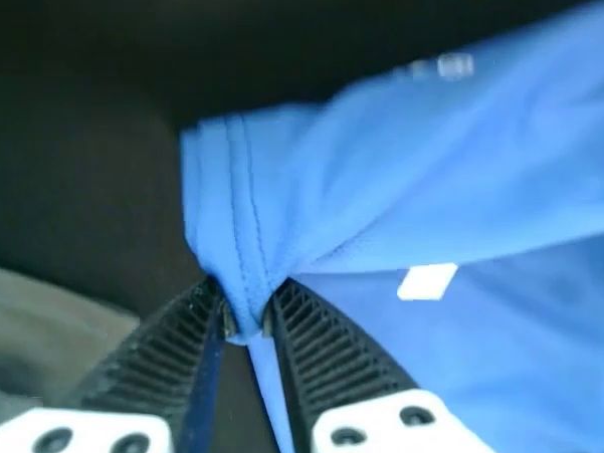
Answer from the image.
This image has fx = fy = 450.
Distance of the spot at pixel column 233, row 440 from the lens? Give it in metres. No need to be exact.
About 0.24 metres.
If I'm looking through this camera, how far away is the spot at pixel column 85, row 34? Give it in metres. No need to be exact.
Estimated at 0.19 metres.
If I'm looking through this camera, how far away is the spot at pixel column 391, row 3? Give it in metres. No need to be exact.
Depth: 0.19 metres.
What's the range from the camera to the spot at pixel column 250, row 407? Give it in metres. No need to be exact.
I'd say 0.24 metres.
does the camera sit more than 0.1 metres from the spot at pixel column 48, row 432
no
I'd like the distance from the camera to the spot at pixel column 63, row 64. Give it in metres. No need to be exact.
0.19 metres from the camera.
